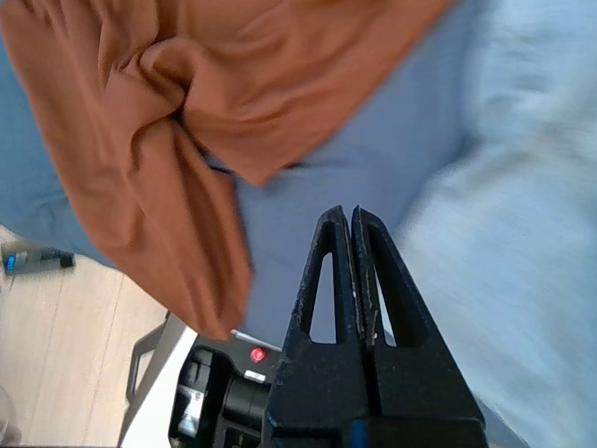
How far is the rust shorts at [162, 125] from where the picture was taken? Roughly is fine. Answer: 38 cm
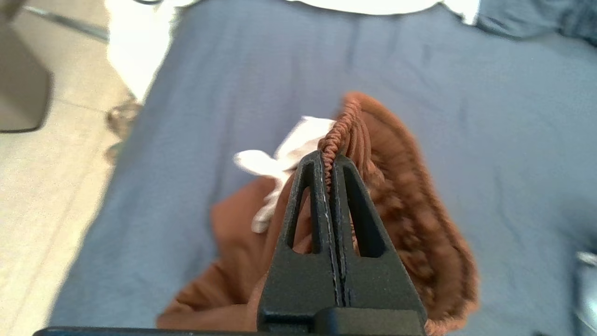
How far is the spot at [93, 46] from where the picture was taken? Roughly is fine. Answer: 103 cm
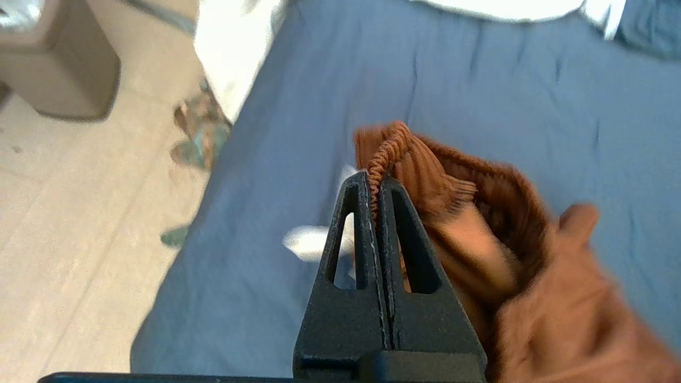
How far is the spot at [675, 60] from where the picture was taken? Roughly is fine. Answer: 53 cm
